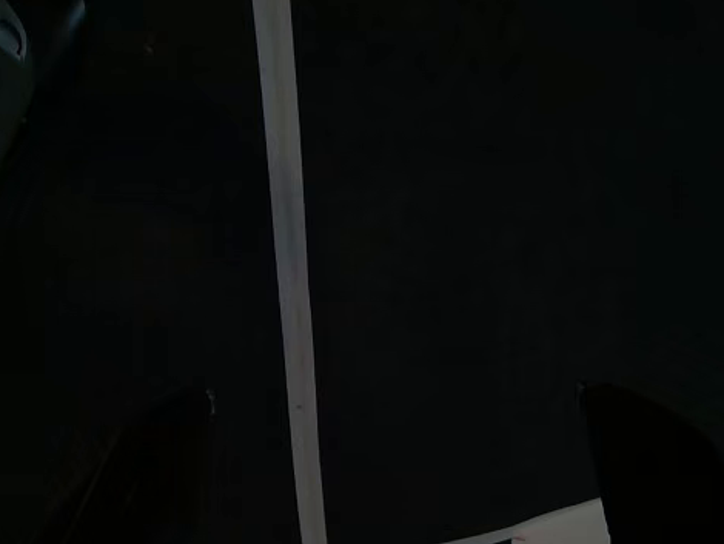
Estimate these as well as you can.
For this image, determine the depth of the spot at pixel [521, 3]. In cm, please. 33.1 cm.
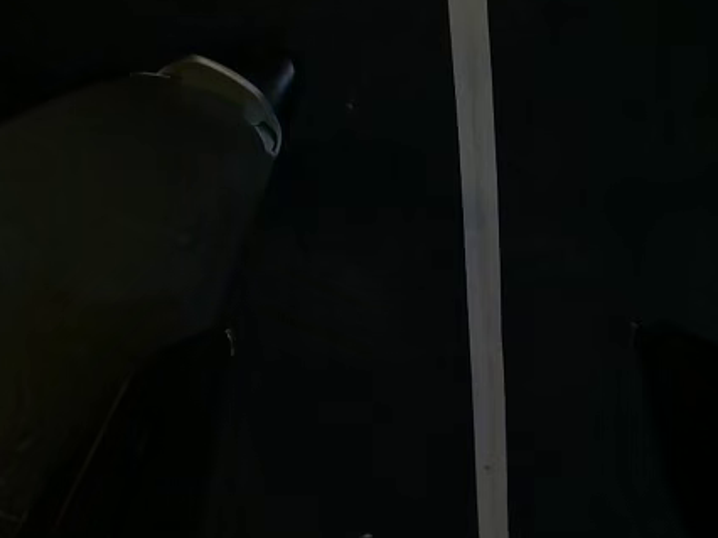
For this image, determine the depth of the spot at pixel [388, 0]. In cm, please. 52.1 cm.
